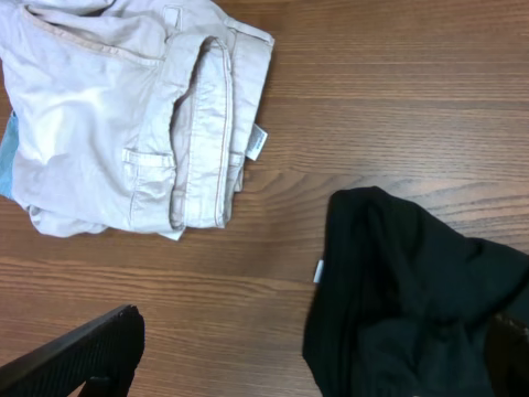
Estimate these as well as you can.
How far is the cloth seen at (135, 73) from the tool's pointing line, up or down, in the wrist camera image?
up: 2.9 centimeters

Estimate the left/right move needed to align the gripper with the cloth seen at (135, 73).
left: 18.4 centimeters

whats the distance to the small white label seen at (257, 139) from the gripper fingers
33.8 centimeters

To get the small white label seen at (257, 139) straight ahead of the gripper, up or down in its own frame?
down

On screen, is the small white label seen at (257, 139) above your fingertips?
yes

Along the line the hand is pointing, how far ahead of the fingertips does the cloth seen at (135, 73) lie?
30.9 centimeters

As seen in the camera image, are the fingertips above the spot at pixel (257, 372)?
yes

